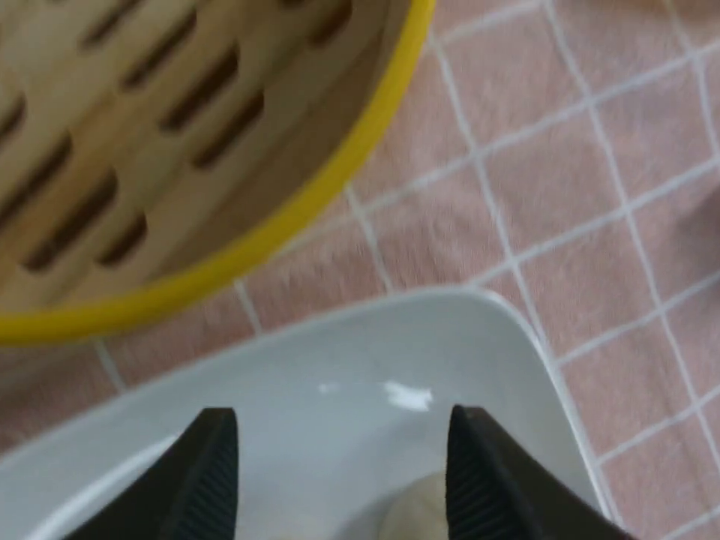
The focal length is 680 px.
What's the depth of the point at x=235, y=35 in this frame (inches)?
8.0 inches
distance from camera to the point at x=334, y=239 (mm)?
234 millimeters
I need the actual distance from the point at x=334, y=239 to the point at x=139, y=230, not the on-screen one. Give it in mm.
66 millimeters
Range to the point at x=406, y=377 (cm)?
23.6 centimeters
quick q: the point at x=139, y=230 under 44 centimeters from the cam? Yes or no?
yes
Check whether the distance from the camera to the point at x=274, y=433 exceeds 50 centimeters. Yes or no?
no
